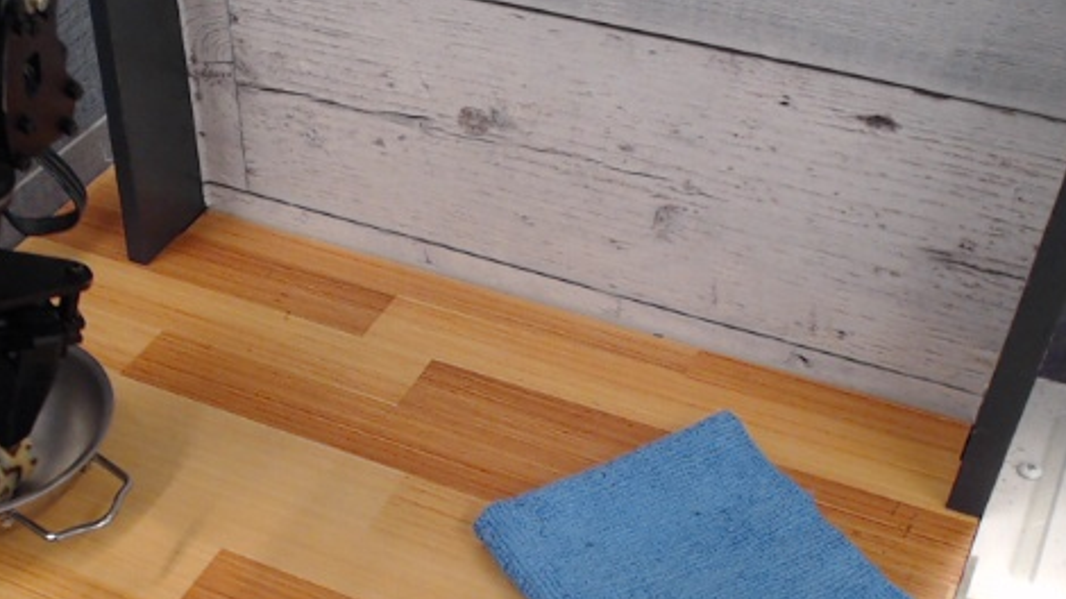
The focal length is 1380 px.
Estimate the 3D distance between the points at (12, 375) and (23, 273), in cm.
3.6
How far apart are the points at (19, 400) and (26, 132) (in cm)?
10.9
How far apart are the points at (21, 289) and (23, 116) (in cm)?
7.5
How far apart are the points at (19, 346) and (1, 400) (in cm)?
3.2
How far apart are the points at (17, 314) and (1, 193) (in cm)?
6.7
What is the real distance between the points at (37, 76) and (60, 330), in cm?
9.9
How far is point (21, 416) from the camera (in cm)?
47.0
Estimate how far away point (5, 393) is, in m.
0.467
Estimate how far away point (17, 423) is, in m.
0.472
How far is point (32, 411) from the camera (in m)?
0.471
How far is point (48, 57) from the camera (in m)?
0.371
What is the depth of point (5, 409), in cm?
47.0
